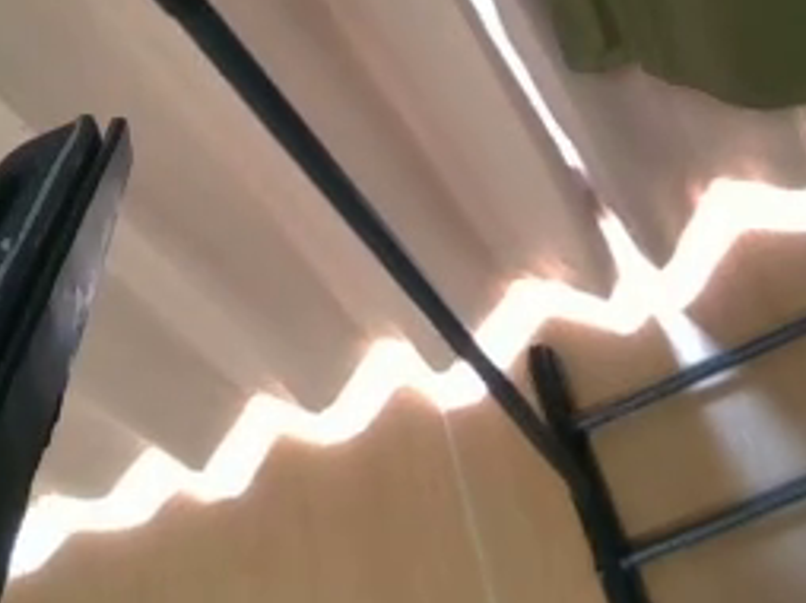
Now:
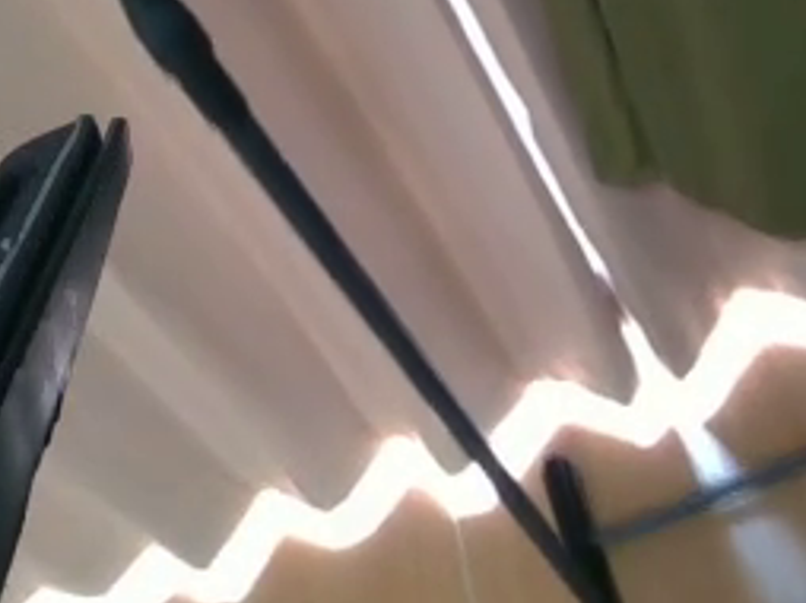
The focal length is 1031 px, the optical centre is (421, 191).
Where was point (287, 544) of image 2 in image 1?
[281, 442]
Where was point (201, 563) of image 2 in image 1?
[198, 464]
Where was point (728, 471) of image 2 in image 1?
[706, 353]
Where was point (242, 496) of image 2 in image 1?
[235, 401]
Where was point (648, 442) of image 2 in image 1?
[629, 330]
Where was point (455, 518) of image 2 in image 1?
[443, 411]
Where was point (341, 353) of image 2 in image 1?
[323, 254]
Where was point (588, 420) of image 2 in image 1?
[571, 313]
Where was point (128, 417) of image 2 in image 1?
[118, 326]
